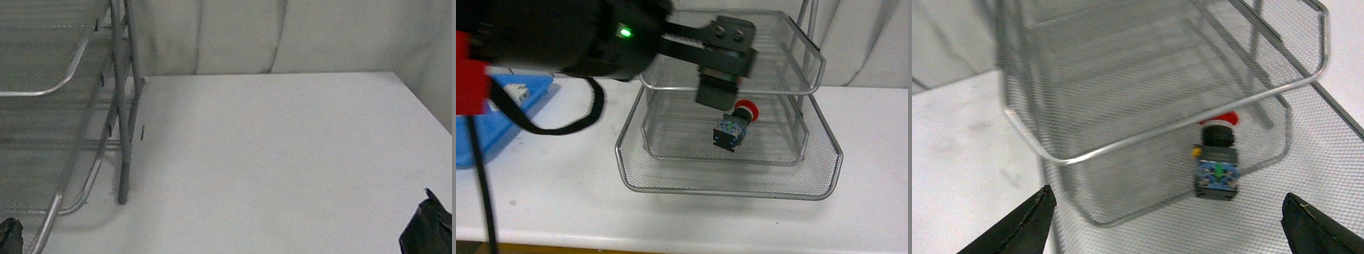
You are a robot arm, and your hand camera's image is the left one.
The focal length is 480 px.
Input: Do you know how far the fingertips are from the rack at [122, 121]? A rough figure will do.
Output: About 40cm.
